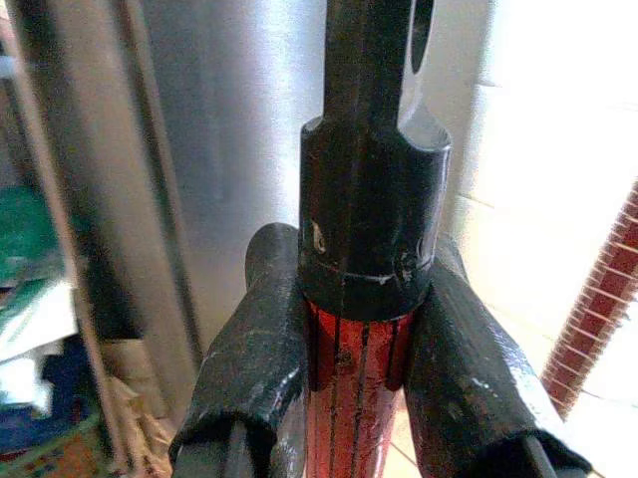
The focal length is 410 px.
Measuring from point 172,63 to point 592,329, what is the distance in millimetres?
831

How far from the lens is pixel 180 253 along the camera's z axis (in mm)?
437

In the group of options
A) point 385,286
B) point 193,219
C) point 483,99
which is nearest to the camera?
point 385,286

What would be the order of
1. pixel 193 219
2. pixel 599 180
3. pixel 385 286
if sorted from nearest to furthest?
1. pixel 385 286
2. pixel 193 219
3. pixel 599 180

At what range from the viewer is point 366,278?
0.063 m

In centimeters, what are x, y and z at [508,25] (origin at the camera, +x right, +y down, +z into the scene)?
(34.1, -38.9, 72.8)

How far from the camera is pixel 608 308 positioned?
2.406 feet

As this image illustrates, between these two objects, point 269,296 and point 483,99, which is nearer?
point 269,296

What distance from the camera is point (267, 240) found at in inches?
3.67

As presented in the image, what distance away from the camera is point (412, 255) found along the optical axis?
6.2cm

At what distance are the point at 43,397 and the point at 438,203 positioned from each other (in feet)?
2.188

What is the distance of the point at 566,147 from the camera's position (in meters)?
0.712

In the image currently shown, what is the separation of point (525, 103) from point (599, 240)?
0.280 metres

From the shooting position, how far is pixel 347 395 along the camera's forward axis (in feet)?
0.259

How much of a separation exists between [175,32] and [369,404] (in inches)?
13.85

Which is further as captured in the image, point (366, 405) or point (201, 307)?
point (201, 307)

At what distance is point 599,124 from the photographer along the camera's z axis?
0.663 metres

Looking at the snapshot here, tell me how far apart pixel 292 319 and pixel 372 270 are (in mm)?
15

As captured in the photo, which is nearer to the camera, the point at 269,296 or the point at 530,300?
the point at 269,296

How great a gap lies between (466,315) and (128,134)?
424 millimetres

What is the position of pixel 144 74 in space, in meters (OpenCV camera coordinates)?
(-0.150, -0.142, 0.345)

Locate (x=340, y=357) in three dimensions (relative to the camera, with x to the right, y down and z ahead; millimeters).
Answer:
(4, 21, 73)

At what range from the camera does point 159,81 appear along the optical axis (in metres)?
0.344
